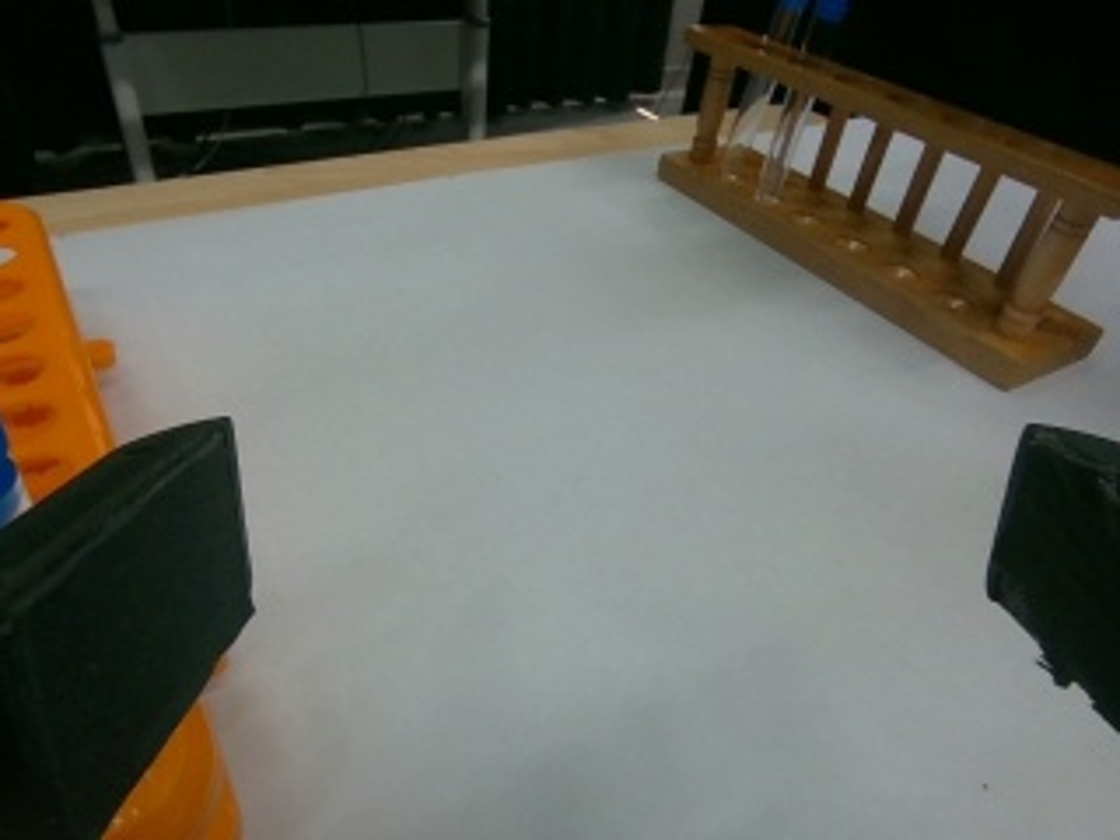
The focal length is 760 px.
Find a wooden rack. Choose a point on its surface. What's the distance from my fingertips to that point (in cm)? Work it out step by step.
Where the fingertips would meet: at (611, 472), depth ≈ 11.4 cm
Wooden rack: at (981, 313), depth ≈ 34.1 cm
Forward = object depth − fingertip depth = 34.1 − 11.4 = 22.7 cm
Right of the fingertips ≈ 18.6 cm
Down from the fingertips ≈ -5.7 cm
Total distance = √(forward² + right² + down²) = √(22.7² + 18.6² + (-5.7)²) = 29.9 cm
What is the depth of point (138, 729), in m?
0.067
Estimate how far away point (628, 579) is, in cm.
22.1
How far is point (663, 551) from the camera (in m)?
0.230
